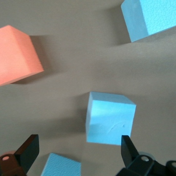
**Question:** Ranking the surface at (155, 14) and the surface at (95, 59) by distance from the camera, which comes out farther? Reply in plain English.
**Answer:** Of the surface at (155, 14) and the surface at (95, 59), the camera is farther from the surface at (95, 59).

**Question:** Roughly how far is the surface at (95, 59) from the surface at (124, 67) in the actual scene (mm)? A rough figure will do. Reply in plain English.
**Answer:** The Euclidean distance from the surface at (95, 59) to the surface at (124, 67) measures 51 millimeters.

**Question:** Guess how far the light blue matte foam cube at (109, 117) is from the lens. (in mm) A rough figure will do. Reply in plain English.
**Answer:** From where the picture was taken, the light blue matte foam cube at (109, 117) is about 197 millimeters away.

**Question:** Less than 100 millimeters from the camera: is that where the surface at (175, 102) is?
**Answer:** No.

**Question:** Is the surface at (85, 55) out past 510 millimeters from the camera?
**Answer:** No.

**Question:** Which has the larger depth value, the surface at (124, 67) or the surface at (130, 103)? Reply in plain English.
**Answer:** Between the surface at (124, 67) and the surface at (130, 103), the greater distance from the camera belongs to the surface at (124, 67).

